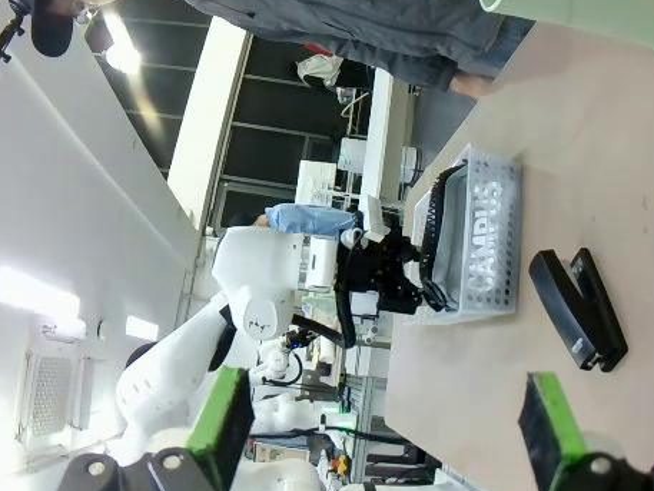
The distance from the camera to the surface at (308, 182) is 568 centimeters.
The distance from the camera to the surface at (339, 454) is 237 centimeters.
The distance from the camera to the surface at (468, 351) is 72 centimeters.
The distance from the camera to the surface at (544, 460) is 10 centimeters.
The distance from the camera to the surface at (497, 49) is 75 centimeters.
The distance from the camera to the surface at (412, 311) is 76 centimeters.
